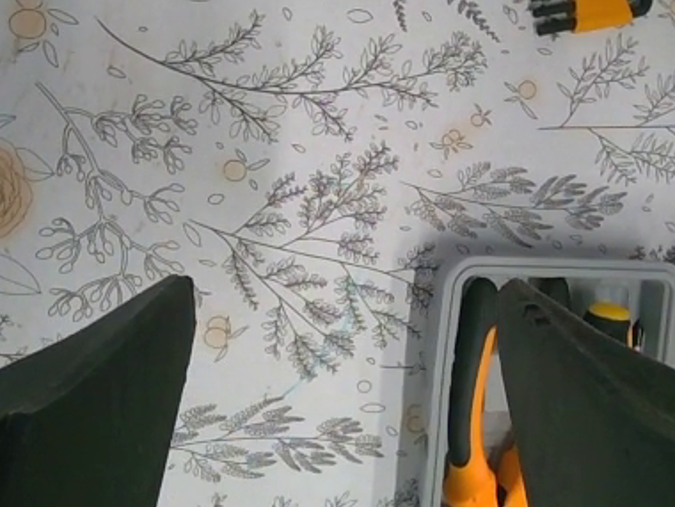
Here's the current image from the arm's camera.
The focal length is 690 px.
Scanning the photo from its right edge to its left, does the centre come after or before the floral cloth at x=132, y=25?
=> Before
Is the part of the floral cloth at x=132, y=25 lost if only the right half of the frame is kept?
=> Yes
